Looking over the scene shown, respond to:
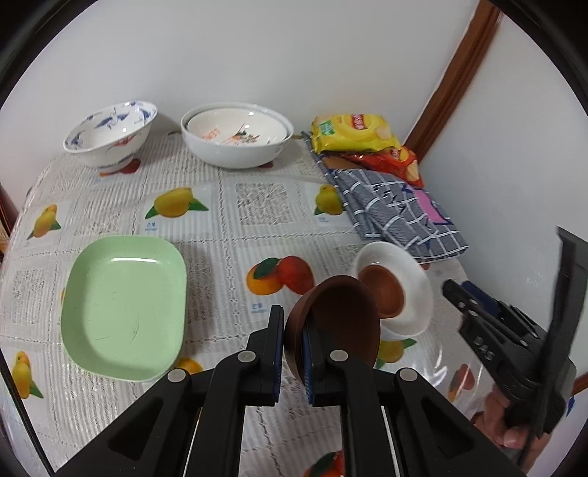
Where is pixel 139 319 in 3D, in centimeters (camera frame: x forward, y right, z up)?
(18.1, -15.0, -6.4)

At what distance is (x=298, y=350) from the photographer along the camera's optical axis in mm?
98

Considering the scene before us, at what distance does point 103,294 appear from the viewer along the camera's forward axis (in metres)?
0.178

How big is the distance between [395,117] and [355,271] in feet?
1.779

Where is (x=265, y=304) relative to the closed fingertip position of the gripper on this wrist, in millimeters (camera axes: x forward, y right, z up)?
(117, -27, -20)

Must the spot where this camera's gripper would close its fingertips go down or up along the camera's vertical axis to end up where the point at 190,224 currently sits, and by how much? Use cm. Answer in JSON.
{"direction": "up", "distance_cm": 7.5}

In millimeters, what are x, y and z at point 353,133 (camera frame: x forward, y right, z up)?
(402, 130, 250)

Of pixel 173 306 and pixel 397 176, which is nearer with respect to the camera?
pixel 173 306

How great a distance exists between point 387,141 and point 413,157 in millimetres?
103

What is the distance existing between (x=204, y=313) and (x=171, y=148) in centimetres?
32.3

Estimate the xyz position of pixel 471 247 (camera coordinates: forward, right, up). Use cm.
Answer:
(47.6, 49.8, 2.1)

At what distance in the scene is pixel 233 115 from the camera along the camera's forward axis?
38.2cm

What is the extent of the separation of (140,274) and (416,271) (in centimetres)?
33.4

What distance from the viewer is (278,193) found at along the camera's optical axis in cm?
34.8

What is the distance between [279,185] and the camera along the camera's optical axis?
0.360m

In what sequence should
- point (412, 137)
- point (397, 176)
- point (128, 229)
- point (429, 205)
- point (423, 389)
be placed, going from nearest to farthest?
point (423, 389) < point (128, 229) < point (429, 205) < point (397, 176) < point (412, 137)

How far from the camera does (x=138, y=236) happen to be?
7.72 inches

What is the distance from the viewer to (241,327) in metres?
0.225

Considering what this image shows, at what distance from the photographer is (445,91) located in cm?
39.4

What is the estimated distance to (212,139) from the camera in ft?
1.216

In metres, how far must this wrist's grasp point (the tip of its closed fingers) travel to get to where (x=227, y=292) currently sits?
0.130

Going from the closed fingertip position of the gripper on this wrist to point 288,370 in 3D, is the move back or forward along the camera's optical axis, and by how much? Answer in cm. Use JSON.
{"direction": "forward", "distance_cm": 8.2}

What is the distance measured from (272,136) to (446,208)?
0.523 m

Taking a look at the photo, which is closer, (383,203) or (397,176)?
(383,203)

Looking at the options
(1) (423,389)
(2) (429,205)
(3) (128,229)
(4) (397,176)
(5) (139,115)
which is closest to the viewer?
(1) (423,389)

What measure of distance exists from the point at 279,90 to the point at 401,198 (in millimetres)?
338

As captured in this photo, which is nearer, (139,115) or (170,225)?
(170,225)
